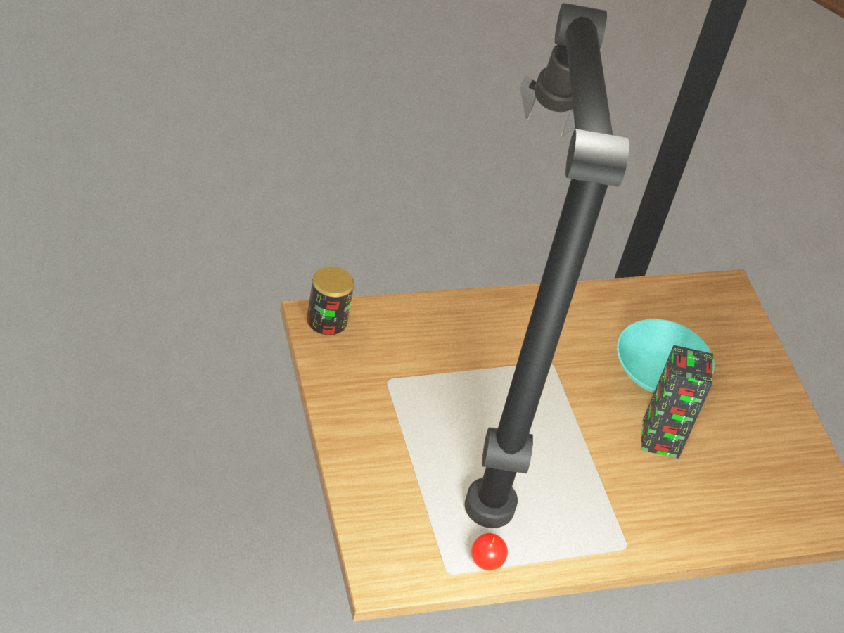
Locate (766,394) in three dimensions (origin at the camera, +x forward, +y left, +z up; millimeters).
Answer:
(2831, -632, -144)

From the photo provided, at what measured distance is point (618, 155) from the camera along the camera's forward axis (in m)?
1.99

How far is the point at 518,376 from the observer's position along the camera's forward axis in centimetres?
230.0

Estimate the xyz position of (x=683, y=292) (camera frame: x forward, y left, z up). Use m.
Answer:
(2.982, -0.507, 0.047)

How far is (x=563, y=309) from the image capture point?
2187mm

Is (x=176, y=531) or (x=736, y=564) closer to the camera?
(x=736, y=564)

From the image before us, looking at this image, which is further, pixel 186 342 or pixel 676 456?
pixel 186 342

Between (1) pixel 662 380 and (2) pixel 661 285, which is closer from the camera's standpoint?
(1) pixel 662 380

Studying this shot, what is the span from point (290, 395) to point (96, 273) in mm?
633

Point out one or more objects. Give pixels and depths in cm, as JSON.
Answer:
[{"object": "can", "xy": [330, 300], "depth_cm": 269.4}]

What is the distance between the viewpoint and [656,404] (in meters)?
2.63

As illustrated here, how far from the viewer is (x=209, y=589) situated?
3.45 m

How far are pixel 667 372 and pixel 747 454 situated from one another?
0.839 feet

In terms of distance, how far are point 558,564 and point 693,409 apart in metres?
0.35

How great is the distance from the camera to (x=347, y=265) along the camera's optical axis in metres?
4.20

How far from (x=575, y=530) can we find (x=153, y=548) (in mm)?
1292

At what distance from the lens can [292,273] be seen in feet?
13.62

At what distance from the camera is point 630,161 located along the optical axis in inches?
184.52
